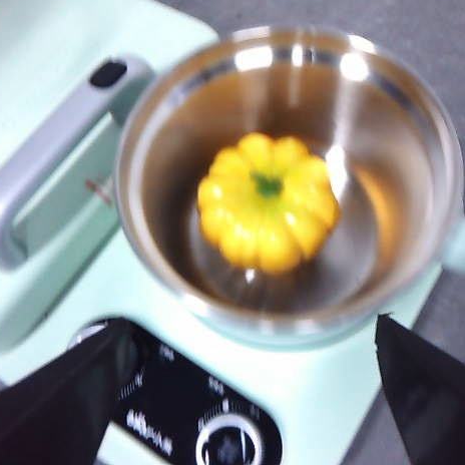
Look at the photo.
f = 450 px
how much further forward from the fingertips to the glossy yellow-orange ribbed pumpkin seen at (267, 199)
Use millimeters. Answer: 119 mm.
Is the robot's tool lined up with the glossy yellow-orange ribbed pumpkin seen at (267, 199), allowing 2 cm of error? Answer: Yep.
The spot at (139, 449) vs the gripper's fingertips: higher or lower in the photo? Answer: Lower.
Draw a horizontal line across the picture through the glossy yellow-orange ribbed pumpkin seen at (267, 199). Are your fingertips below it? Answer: Yep.
